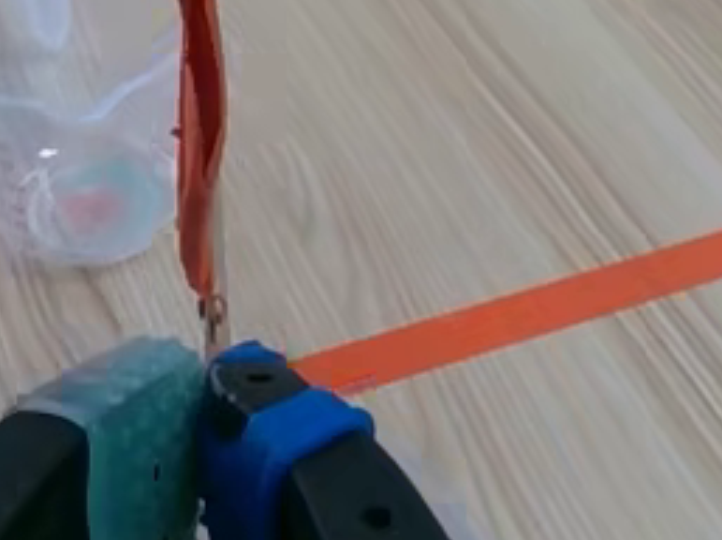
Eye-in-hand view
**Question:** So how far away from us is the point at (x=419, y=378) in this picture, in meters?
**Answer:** around 0.373 m

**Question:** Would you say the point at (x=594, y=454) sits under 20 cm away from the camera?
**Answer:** no

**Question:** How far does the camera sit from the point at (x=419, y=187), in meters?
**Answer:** around 0.432 m

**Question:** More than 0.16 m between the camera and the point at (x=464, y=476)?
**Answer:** yes

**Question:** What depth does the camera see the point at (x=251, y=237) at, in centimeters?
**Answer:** around 41.0 cm

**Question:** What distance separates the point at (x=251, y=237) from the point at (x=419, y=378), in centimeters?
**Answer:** around 8.6 cm

